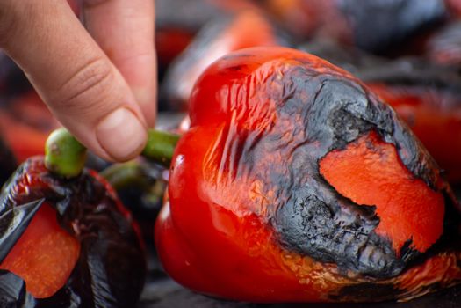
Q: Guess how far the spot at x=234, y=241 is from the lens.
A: About 274 millimetres
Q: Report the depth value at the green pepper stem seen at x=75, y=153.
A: About 302 millimetres
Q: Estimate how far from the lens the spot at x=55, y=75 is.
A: About 268 millimetres
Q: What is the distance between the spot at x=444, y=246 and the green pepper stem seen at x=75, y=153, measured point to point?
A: About 109 millimetres
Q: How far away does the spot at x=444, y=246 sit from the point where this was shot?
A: About 286 millimetres
